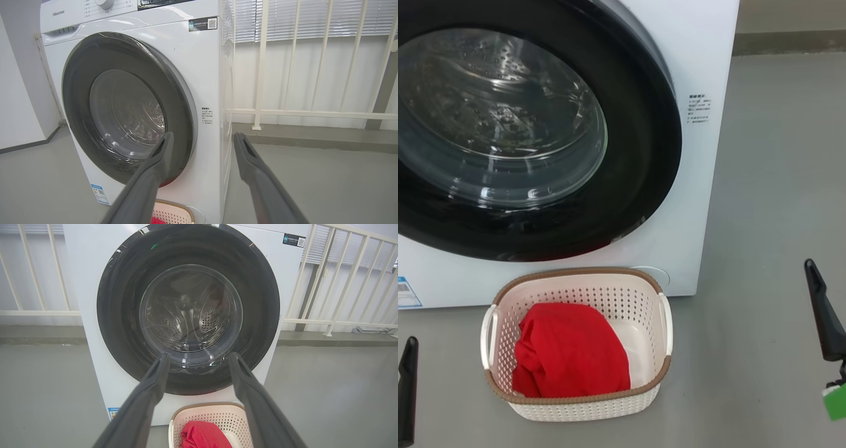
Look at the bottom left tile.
<question>Checking: how far is the spot at pixel x=358, y=342 from my camera right now (inches)?</question>
<answer>59.9in</answer>
<question>Checking: how far is the door seen at x=261, y=304 from my camera right now (inches)?</question>
<answer>16.9in</answer>
<question>Checking: how far is the basket seen at x=230, y=413 from my camera right now (inches)?</question>
<answer>24.7in</answer>
<question>Checking: how far is the spot at pixel x=225, y=353 from my camera right now (inches)?</question>
<answer>20.7in</answer>
